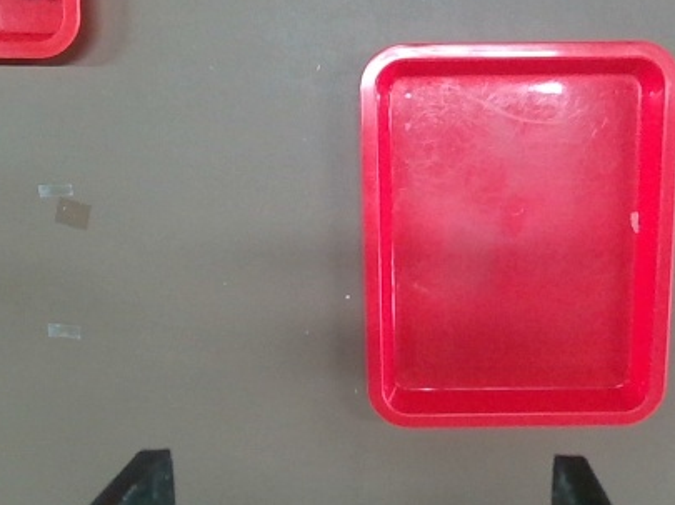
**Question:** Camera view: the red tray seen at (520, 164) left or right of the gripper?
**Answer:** The answer is right.

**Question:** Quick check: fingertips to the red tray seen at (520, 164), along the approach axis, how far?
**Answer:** The red tray seen at (520, 164): 412 millimeters.

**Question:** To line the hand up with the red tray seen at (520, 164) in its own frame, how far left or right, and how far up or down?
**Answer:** Move the gripper 110 millimeters right and 74 millimeters up.

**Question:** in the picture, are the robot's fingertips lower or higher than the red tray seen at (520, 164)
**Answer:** The robot's fingertips are lower in the picture.

